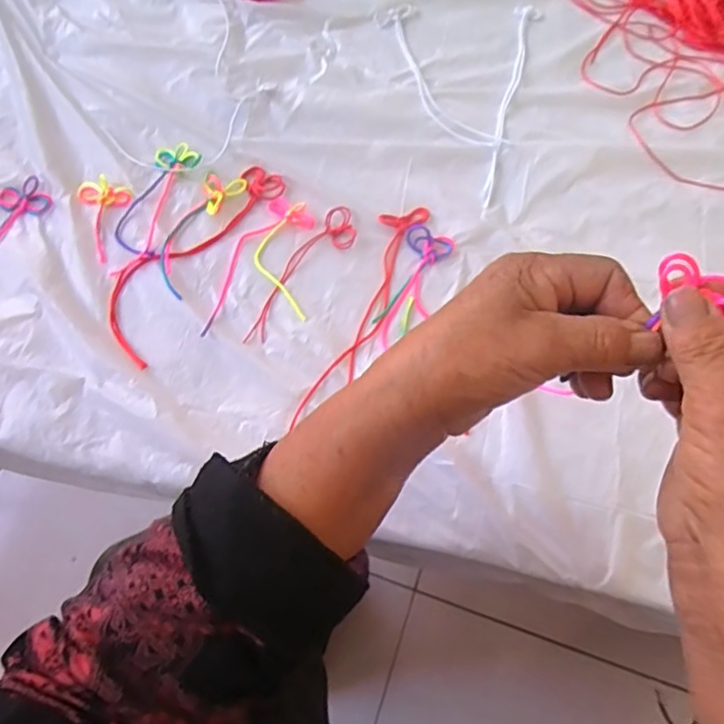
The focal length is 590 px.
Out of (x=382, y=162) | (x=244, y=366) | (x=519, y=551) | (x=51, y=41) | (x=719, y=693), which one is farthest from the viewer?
(x=51, y=41)

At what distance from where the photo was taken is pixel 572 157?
1.572 ft

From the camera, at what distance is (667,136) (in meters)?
0.483

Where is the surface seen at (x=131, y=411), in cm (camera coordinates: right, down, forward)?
(-16.5, 3.6, 42.3)

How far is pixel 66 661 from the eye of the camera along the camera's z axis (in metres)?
0.253

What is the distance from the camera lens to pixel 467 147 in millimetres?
487

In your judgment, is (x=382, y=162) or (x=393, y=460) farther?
(x=382, y=162)

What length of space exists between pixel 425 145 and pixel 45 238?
1.053ft

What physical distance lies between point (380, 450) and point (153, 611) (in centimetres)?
11.9

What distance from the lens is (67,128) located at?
509 mm

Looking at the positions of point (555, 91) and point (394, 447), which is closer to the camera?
point (394, 447)

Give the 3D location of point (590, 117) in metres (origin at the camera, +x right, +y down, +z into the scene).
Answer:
(0.188, -0.201, 0.490)

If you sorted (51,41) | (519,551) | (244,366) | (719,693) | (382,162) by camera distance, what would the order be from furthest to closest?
(51,41) → (382,162) → (244,366) → (519,551) → (719,693)

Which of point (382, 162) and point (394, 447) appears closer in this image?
point (394, 447)

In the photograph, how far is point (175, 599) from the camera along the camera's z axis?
249 millimetres

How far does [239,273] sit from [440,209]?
168 mm

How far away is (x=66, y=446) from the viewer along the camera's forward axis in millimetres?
425

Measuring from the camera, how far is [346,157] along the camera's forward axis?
49.3 centimetres

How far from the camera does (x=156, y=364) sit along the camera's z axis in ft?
1.454

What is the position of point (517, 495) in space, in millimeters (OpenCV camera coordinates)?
(104, 90, 401)

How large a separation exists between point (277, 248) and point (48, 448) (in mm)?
225

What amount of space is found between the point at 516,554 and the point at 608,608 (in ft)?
0.321

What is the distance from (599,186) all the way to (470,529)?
0.934 ft
